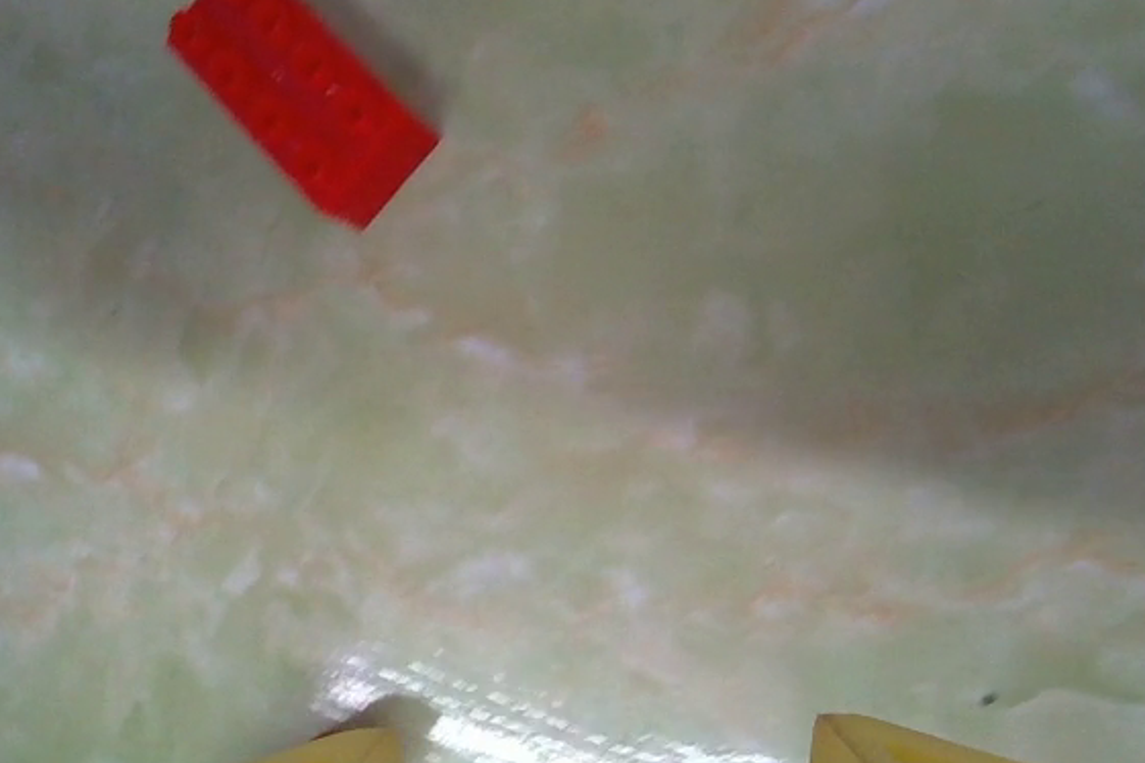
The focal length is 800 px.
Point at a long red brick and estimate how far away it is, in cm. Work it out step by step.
Pixel: (303, 90)
Opposite edges: (249, 136), (342, 41)
Apparent size = √((342 - 249)² + (136 - 41)²) = 133 px
Real size ≈ 3.1 cm
Distance from the camera = focal length × real size / apparent size = 800 × 3.1 / 133 = 18.6 cm
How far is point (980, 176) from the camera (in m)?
0.167
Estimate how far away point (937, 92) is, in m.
0.169
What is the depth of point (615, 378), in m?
0.189
